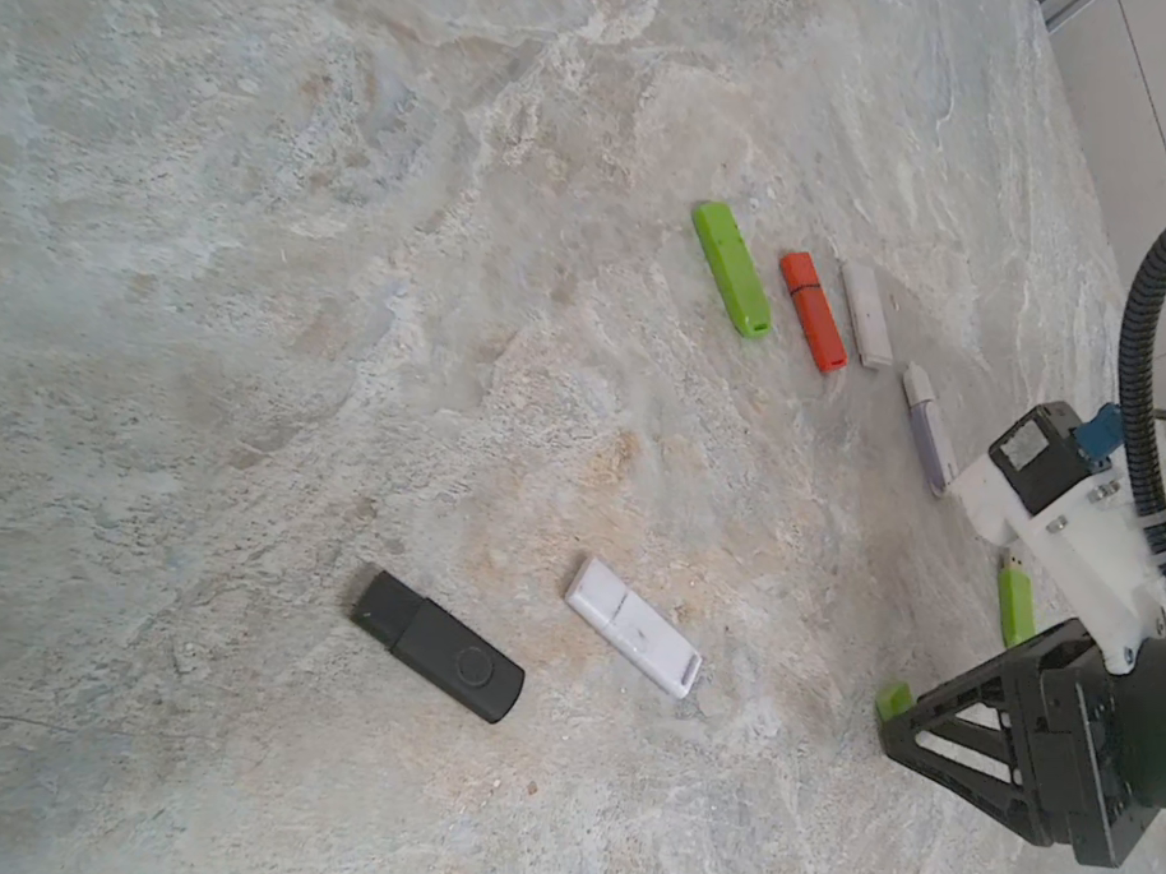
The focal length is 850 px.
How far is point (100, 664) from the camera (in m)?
0.198
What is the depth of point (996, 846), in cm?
40.5
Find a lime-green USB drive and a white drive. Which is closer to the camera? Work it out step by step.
Lime-green USB drive: at (725, 246), depth ≈ 36.6 cm
White drive: at (605, 602), depth ≈ 28.5 cm
Compare the depths: 28.5 < 36.6
Closer to the camera: white drive
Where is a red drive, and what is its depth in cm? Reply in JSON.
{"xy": [818, 320], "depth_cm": 39.8}
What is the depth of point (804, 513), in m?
0.369
